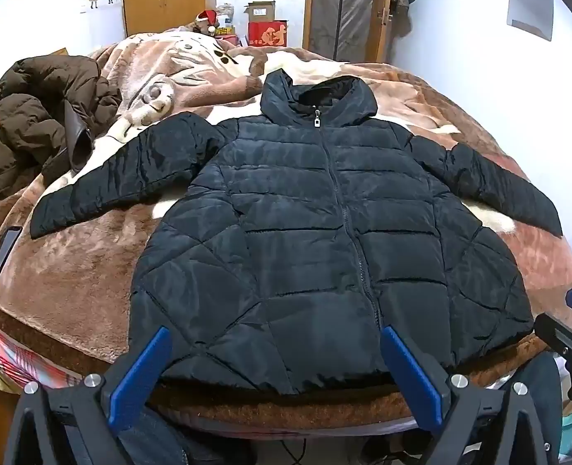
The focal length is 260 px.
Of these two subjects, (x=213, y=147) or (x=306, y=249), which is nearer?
(x=306, y=249)

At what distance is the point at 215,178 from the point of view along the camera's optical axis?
1.265ft

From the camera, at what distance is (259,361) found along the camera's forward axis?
20.3cm

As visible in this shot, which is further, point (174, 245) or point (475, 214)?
point (475, 214)

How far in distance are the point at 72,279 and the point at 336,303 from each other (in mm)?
350

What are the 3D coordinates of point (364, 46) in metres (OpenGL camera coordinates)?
(1.026, 2.402, -2.523)

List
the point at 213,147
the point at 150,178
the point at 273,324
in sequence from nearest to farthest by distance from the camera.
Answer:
the point at 273,324, the point at 150,178, the point at 213,147

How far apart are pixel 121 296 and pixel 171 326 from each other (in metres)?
0.105

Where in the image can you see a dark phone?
[1, 255]

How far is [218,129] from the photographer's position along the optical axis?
46.0 centimetres

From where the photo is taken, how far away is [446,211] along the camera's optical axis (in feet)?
1.171

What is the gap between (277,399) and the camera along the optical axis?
200 millimetres

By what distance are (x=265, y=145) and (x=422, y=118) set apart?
569 mm

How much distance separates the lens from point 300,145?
461 mm

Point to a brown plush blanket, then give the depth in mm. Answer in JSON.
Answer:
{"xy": [84, 266], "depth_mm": 277}

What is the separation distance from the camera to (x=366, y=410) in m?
0.198

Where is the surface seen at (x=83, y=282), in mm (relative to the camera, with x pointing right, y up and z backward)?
(-274, -62, -260)

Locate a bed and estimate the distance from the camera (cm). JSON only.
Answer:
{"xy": [72, 299], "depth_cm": 24.1}

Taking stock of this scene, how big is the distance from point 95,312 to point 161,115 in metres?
0.592

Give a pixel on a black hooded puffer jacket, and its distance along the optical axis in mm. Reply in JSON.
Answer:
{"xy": [320, 233], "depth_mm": 313}

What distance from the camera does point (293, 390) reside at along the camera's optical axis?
0.188 m

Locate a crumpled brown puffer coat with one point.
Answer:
(43,121)
